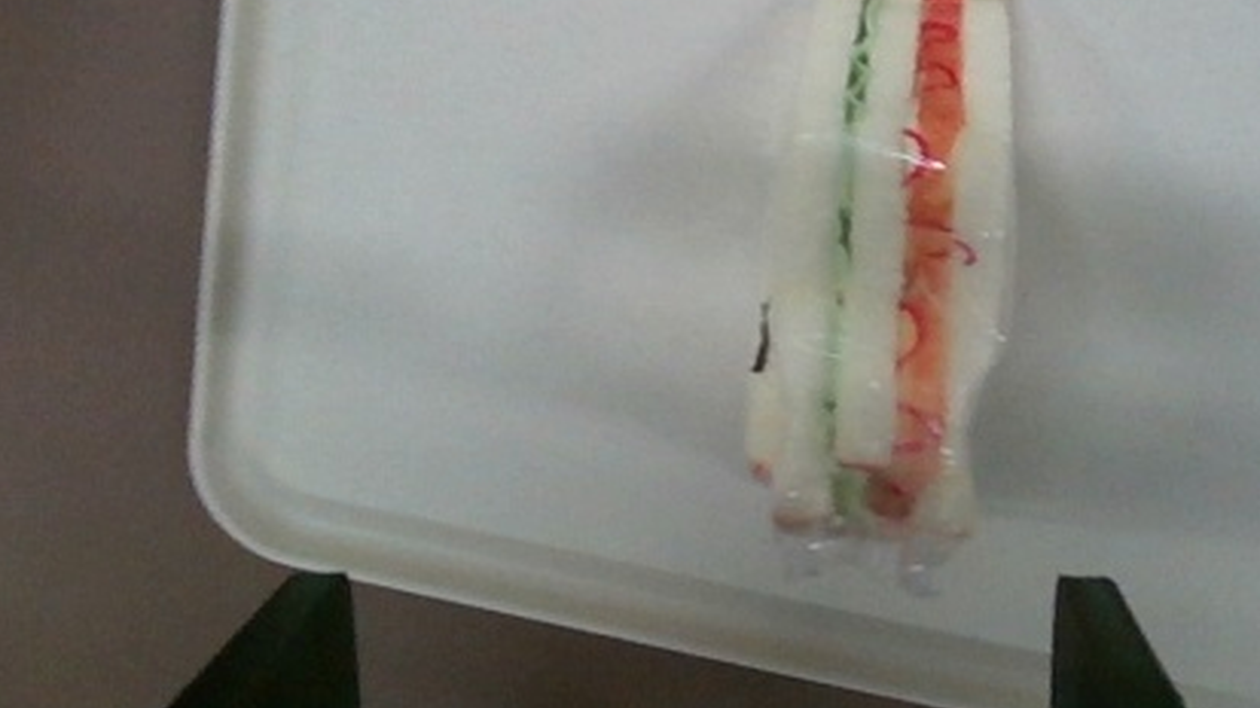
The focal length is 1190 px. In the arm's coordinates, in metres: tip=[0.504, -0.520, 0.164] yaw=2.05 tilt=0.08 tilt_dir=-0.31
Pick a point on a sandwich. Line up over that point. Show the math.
Sandwich: pixel (883, 267)
Spot straight below the gripper: (771, 339)
Gap right in the picture ~ 0.025 m
Gap up in the picture ~ 0.018 m
Picture right, in the arm's axes = (cos(yaw), sin(yaw)) = (cos(2.05), sin(2.05)) = (-0.461, 0.887)
Picture up, in the arm's axes = (-sin(yaw), cos(yaw)) = (-0.887, -0.461)
Move = gap right * picture right + gap up * picture up = 0.025 * (-0.461, 0.887) + 0.018 * (-0.887, -0.461) = (-0.027, 0.014) m
New position = tip + move = (0.504, -0.520) + (-0.027, 0.014) = (0.477, -0.506) m
Distance to move = sqrt((-0.027)**2 + 0.014**2) = 0.030 m
Lined up before moving (within 0.02 m)? 0.030 >= 0.02, so no
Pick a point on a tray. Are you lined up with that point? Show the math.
Tray: pixel (428, 16)
Spot straight below the gripper: (771, 339)
Gap right in the picture ~ -0.096 m
Gap up in the picture ~ 0.069 m
Picture right, in the arm's axes = (cos(yaw), sin(yaw)) = (cos(2.05), sin(2.05)) = (-0.461, 0.887)
Picture up, in the arm's axes = (-sin(yaw), cos(yaw)) = (-0.887, -0.461)
Move = gap right * picture right + gap up * picture up = -0.096 * (-0.461, 0.887) + 0.069 * (-0.887, -0.461) = (-0.017, -0.117) m
New position = tip + move = (0.504, -0.520) + (-0.017, -0.117) = (0.487, -0.637) m
Distance to move = sqrt((-0.017)**2 + (-0.117)**2) = 0.118 m
Lined up (within 0.02 m)? 0.118 >= 0.02, so no
